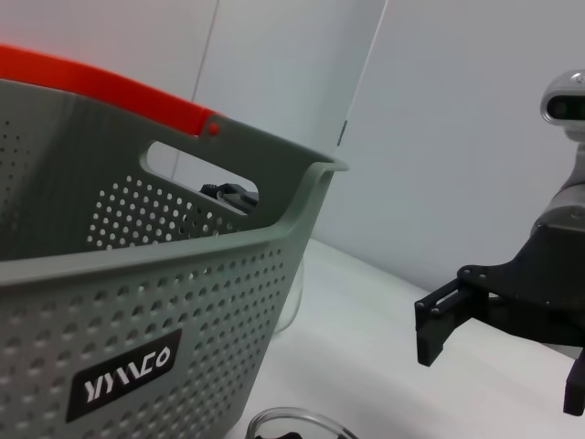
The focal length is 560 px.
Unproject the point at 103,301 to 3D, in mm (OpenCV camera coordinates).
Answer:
(-63, 27, 194)

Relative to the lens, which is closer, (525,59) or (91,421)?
(91,421)

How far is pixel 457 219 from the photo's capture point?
0.853 metres

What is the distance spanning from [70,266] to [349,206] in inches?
30.40

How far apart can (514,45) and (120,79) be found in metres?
0.593

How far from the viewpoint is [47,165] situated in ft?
1.446

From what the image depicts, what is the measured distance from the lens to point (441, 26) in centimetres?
83.2

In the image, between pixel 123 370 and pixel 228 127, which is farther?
pixel 228 127

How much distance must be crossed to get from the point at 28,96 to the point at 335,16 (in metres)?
0.468

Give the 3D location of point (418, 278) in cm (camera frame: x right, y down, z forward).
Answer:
(21.0, 8.8, 88.7)

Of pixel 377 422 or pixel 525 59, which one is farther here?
pixel 525 59

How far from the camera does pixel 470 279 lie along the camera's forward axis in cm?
33.6

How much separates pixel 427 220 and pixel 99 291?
739mm

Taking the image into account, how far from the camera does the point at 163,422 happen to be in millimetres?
263

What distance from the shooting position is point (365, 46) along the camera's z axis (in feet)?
2.843

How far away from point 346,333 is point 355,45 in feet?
1.488

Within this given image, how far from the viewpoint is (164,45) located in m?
0.515

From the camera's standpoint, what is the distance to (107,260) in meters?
0.181

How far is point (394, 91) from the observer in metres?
0.870

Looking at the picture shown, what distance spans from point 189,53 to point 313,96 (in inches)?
10.74

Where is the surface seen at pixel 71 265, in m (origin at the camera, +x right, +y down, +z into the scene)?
(-0.065, 0.013, 0.169)

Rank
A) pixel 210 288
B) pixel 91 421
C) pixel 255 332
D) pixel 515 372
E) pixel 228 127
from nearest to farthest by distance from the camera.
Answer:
pixel 91 421
pixel 210 288
pixel 255 332
pixel 228 127
pixel 515 372

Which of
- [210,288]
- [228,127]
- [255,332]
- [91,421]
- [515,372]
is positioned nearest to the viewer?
[91,421]
